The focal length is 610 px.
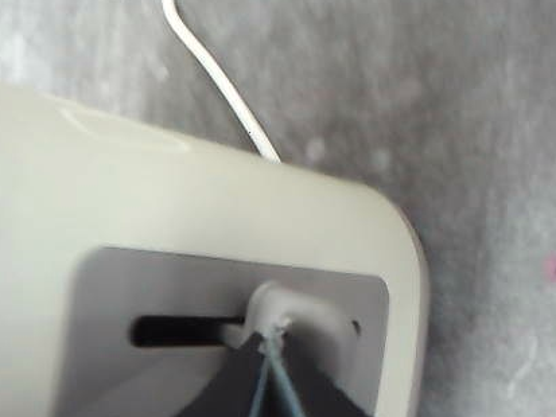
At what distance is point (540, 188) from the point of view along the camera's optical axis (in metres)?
0.209

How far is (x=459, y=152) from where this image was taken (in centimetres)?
23.1

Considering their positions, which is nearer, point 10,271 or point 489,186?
point 10,271

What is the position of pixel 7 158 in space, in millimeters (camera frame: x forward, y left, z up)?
(117, 52, 10)

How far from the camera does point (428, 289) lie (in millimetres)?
223

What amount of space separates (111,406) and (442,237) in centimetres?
14.6

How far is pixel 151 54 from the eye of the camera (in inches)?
15.59

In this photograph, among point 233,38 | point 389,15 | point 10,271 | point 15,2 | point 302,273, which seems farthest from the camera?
point 15,2

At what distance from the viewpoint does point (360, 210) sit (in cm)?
19.7

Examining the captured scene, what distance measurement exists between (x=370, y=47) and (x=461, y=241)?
0.318 ft

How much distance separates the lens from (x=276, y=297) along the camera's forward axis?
0.146 meters

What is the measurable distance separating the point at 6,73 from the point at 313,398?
558 millimetres

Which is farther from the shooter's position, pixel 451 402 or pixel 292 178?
pixel 451 402

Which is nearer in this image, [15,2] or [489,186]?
[489,186]

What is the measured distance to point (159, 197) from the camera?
13.8 centimetres

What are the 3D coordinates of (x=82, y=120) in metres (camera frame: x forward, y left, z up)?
(0.137, 0.044, 0.020)

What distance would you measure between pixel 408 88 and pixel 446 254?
2.81 inches

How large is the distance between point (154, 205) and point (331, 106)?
159mm

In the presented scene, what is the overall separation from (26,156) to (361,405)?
124mm

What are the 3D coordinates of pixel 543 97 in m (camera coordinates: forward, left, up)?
(0.212, -0.092, 0.039)

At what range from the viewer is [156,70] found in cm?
39.0

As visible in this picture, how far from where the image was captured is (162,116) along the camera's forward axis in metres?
0.379

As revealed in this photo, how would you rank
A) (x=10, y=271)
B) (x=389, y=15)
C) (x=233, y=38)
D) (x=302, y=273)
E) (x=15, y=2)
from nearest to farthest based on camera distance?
(x=10, y=271) → (x=302, y=273) → (x=389, y=15) → (x=233, y=38) → (x=15, y=2)
